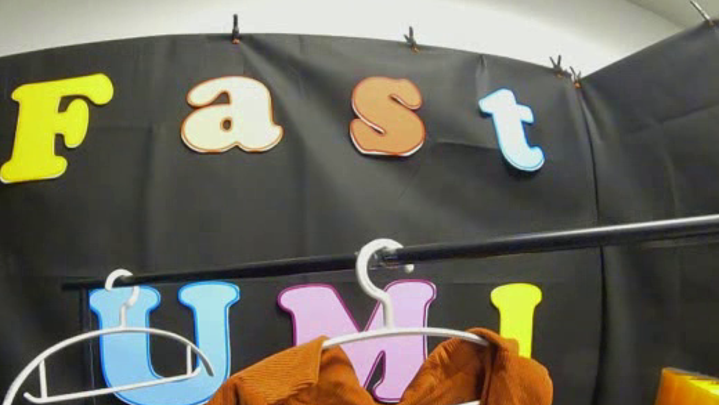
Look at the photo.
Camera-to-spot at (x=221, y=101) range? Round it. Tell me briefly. 102 centimetres or so.
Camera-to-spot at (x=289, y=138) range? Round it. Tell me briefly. 103 centimetres or so.
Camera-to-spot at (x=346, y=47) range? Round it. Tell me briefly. 117 centimetres or so.
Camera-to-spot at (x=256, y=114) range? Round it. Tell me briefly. 103 centimetres or so.
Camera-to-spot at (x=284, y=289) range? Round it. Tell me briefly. 89 centimetres or so.
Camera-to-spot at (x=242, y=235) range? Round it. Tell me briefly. 93 centimetres or so.
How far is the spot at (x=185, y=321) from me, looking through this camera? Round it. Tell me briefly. Its depth is about 83 centimetres.
